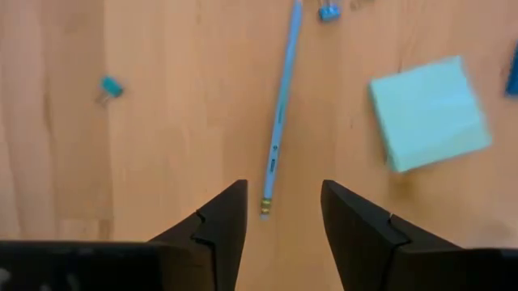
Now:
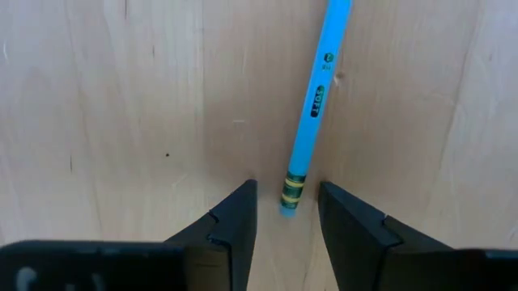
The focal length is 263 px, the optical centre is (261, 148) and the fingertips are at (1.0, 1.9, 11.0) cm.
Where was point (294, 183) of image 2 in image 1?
[266, 201]
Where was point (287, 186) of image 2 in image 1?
[262, 203]
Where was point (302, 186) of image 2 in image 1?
[270, 203]
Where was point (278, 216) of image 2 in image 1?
[258, 220]
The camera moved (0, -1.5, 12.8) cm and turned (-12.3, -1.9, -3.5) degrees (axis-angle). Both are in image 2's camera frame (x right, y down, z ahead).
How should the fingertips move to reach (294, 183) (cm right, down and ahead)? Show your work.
In image 1: (266, 201)
Lens distortion: small
Without the rotation = (266, 201) rotated by (12.3, 1.9, 3.5) degrees = (273, 144)
Shift in y = 144 - 183 = -39 px
Pixels from centre = 144 - 148 = -4 px
Depth = (focal length * move down - pixels from centre * move ahead) / shift = (263 * (-1.5) - (-4) * 12.8) / (-39) = (-394.5 - (-51.2)) / (-39) = -343.3 / (-39) = 8.8 cm
Right of the camera = (x - centre x) * depth / focal length = (294 - 261) * 8.8 / 263 = 1.1 cm
Down from the camera = (y - centre y) * depth / focal length = (183 - 148) * 8.8 / 263 = 1.2 cm
Offset = (right, down, depth) - fingertips = (1.1, 1.2, 8.8) - (1.0, 1.9, 11.0) = (0.1, -0.7, -2.2) cm
Between the fingers? maybe
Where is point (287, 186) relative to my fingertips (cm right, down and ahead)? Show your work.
In image 1: (262, 203)
Lens distortion: small
Without the rotation = (262, 203) rotated by (12.3, 1.9, 3.5) degrees = (269, 146)
Shift in y = 146 - 186 = -40 px
Pixels from centre = 146 - 148 = -2 px
Depth = (focal length * move down - pixels from centre * move ahead) / shift = (263 * (-1.5) - (-2) * 12.8) / (-40) = (-394.5 - (-25.6)) / (-40) = -368.9 / (-40) = 9.2 cm
Right of the camera = (x - centre x) * depth / focal length = (287 - 261) * 9.2 / 263 = 0.9 cm
Down from the camera = (y - centre y) * depth / focal length = (186 - 148) * 9.2 / 263 = 1.3 cm
Offset = (right, down, depth) - fingertips = (0.9, 1.3, 9.2) - (1.0, 1.9, 11.0) = (-0.1, -0.6, -1.8) cm
Between the fingers? maybe
